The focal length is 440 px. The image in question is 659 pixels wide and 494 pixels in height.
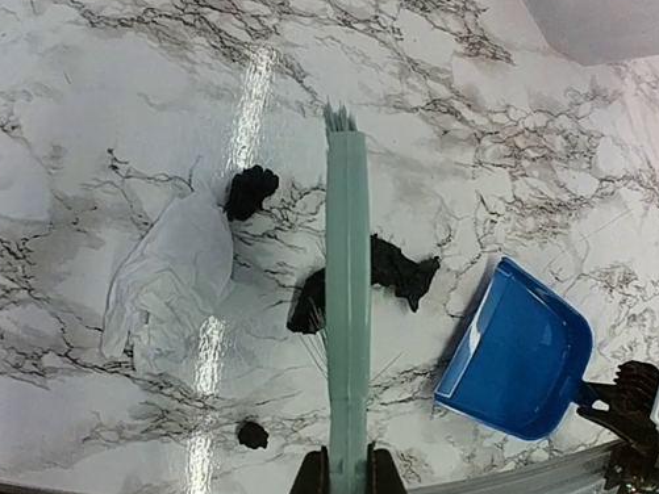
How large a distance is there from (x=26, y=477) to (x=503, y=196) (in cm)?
42.1

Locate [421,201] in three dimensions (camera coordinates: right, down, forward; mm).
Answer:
(68, -33, 322)

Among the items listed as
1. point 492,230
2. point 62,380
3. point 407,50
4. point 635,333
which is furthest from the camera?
point 635,333

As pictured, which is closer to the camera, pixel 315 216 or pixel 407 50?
pixel 315 216

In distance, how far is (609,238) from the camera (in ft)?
1.379

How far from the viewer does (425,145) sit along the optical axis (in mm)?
321

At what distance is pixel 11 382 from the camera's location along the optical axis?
219mm

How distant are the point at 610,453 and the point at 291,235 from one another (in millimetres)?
516

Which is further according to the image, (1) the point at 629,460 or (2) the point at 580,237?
(1) the point at 629,460

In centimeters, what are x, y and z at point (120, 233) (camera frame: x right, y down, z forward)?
(-12.4, -0.8, 24.5)

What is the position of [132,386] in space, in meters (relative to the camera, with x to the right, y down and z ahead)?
(-0.123, 0.087, 0.250)

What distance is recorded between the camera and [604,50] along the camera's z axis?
1.126 ft

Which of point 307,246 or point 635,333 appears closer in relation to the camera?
point 307,246

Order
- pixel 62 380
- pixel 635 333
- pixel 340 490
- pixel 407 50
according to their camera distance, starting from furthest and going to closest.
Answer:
pixel 635 333, pixel 407 50, pixel 62 380, pixel 340 490

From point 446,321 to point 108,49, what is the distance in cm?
30.9

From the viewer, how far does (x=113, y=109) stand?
9.39 inches

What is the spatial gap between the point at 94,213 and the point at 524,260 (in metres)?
0.338

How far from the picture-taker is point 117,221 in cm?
24.4

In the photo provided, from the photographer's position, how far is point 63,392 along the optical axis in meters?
0.233

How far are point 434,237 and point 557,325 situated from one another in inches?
5.73

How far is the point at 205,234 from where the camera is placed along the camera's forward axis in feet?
0.867

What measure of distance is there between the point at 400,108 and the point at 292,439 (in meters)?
0.250

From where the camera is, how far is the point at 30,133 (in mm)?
220
